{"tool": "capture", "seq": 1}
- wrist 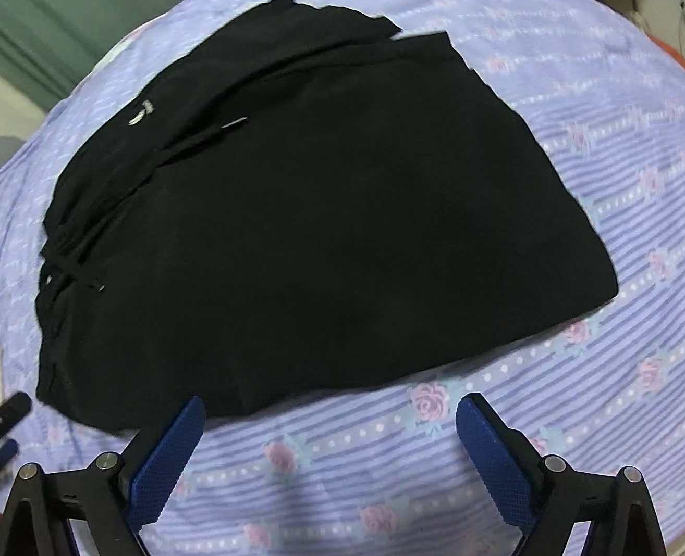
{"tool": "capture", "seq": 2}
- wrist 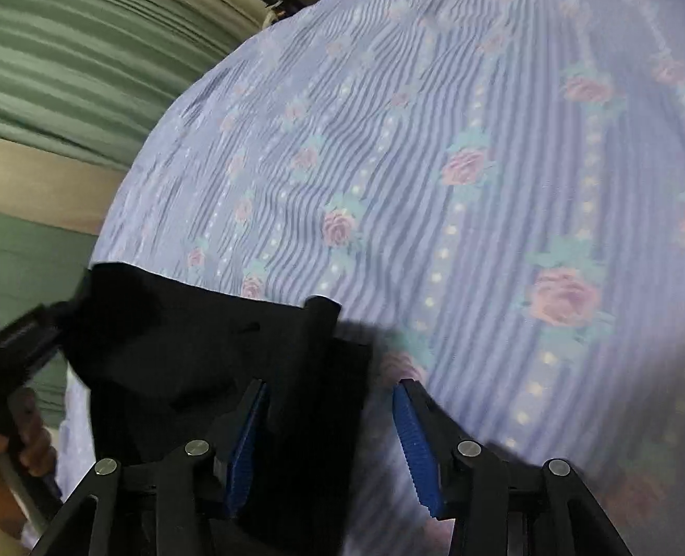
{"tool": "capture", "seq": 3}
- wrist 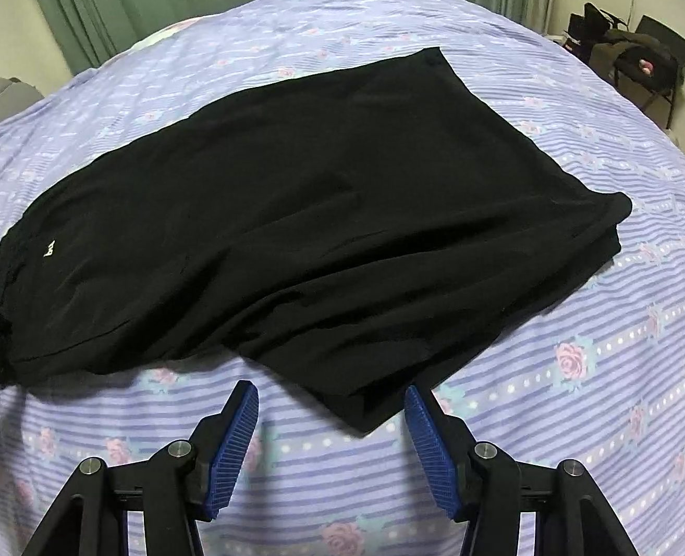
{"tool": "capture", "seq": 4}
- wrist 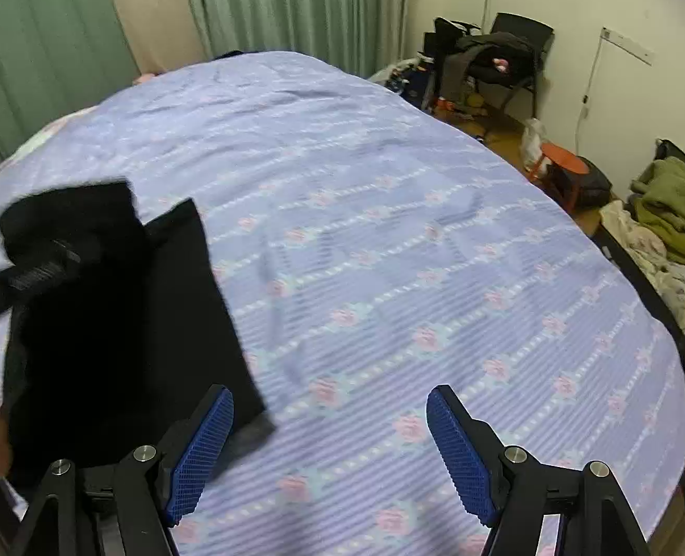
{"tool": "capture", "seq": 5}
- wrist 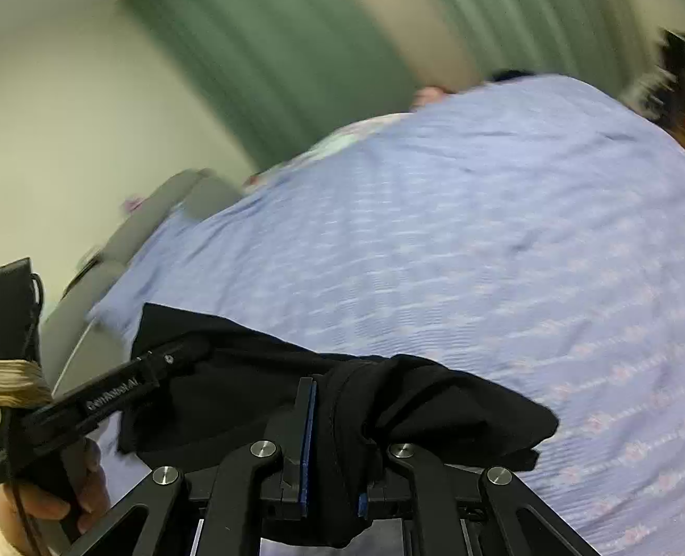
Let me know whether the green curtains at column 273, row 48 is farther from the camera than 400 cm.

Nope.

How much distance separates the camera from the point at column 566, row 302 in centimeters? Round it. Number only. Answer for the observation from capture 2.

8

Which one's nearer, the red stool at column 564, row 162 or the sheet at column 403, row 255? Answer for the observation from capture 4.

sheet

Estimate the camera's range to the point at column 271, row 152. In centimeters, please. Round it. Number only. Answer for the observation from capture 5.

234

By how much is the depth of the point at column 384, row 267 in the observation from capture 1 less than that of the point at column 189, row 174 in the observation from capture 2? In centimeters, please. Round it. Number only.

18

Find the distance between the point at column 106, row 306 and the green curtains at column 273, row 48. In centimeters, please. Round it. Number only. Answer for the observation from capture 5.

188

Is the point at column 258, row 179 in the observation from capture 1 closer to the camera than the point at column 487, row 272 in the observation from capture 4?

Yep.

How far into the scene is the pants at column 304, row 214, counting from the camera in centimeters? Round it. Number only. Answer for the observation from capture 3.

17

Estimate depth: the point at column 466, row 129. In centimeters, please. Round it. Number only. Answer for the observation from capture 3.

21

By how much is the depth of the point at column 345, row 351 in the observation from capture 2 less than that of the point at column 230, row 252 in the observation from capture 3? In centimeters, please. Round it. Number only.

5

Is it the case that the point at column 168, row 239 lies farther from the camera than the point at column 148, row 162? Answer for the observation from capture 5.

Nope.

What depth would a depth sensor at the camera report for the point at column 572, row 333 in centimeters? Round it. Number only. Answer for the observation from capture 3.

14

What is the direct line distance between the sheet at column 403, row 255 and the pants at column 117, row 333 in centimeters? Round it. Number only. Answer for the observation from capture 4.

27

